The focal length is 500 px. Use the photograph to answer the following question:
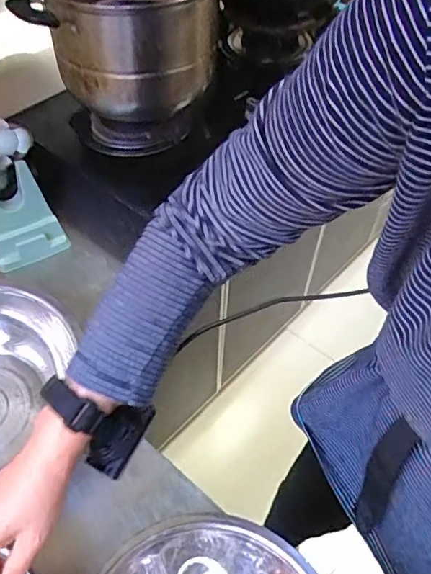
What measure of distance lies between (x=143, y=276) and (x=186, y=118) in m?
0.501

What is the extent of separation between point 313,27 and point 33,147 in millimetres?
544

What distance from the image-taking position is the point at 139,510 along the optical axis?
1.793ft

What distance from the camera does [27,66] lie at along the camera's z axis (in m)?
0.980

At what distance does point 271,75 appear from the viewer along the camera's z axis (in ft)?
3.263

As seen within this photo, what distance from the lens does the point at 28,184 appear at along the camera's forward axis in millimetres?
781

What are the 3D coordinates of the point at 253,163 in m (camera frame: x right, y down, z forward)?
(0.024, -0.078, 0.326)

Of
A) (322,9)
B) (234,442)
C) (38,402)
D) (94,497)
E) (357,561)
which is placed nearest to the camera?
(94,497)

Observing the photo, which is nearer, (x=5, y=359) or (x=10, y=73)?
(x=5, y=359)

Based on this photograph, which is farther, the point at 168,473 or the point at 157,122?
the point at 157,122

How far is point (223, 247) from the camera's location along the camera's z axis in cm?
38.2

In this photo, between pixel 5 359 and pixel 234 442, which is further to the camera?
pixel 234 442

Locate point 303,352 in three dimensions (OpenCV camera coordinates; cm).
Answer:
(27.6, 20.8, 158.2)

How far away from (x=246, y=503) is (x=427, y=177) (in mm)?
1476

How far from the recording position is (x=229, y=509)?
4.987ft

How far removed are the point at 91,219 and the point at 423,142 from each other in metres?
0.800

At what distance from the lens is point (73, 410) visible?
375mm

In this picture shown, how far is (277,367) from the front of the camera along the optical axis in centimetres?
155.6

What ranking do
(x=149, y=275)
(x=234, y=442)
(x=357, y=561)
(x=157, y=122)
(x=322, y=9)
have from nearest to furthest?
(x=149, y=275), (x=157, y=122), (x=322, y=9), (x=357, y=561), (x=234, y=442)

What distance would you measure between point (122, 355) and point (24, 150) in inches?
20.96

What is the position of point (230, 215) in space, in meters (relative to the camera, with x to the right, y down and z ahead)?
(0.010, -0.049, 0.348)

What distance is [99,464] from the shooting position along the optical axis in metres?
0.415
